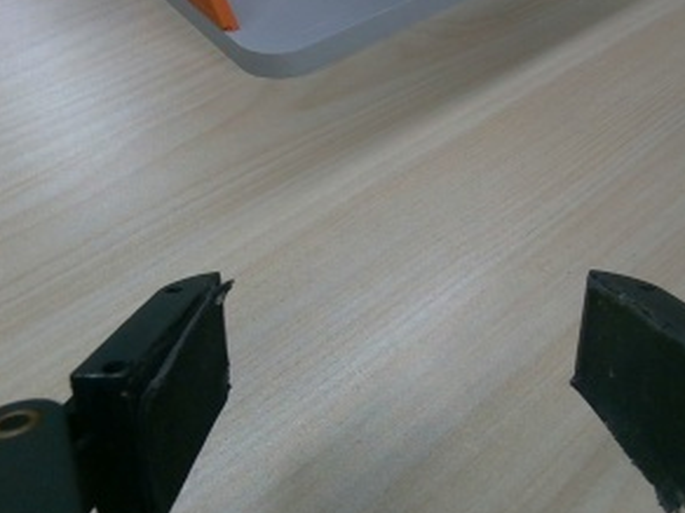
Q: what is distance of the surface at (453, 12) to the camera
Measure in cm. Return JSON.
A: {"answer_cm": 25}
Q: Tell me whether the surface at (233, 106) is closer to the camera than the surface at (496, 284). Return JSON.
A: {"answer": false}
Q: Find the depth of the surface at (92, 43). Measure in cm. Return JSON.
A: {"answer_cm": 24}
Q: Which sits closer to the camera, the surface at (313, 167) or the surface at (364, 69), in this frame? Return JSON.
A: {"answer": "surface at (313, 167)"}
